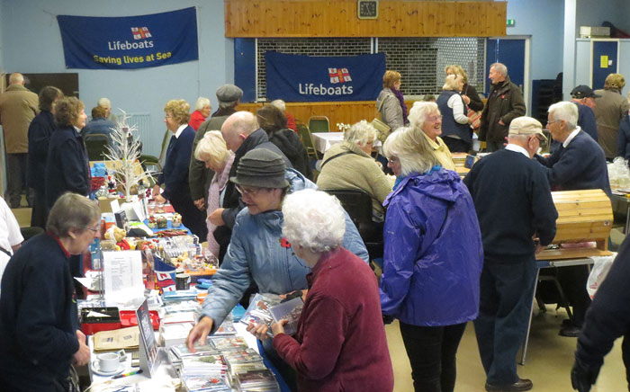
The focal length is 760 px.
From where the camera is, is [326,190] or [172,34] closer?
[326,190]

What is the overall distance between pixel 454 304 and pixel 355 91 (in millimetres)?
10370

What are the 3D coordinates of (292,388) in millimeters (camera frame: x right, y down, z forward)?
(-89, 777, 3047)

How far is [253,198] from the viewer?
10.4 ft

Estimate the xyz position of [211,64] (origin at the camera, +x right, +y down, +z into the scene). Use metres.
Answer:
(-1.76, -2.26, 12.96)

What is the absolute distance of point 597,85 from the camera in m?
14.6

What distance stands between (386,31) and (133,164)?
7302 millimetres

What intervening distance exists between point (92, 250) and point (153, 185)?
118 inches

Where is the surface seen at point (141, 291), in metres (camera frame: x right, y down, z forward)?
(-0.88, 0.49, 3.85)

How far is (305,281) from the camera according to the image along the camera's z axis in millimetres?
3258

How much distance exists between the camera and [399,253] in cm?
347

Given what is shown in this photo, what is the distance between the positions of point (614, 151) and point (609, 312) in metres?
7.96

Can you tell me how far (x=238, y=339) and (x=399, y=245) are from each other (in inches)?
33.1

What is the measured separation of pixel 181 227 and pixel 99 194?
58.6 inches

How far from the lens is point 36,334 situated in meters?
2.86

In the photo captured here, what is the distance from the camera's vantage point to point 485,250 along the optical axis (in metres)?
4.51

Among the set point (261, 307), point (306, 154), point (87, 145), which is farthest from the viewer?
point (87, 145)

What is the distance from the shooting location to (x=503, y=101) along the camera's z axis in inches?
344

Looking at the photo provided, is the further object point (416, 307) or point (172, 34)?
point (172, 34)

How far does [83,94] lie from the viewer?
40.6ft

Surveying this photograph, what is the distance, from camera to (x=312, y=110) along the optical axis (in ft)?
43.7

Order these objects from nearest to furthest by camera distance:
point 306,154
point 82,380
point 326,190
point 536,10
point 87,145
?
1. point 82,380
2. point 326,190
3. point 306,154
4. point 87,145
5. point 536,10

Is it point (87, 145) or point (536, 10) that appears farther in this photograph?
point (536, 10)
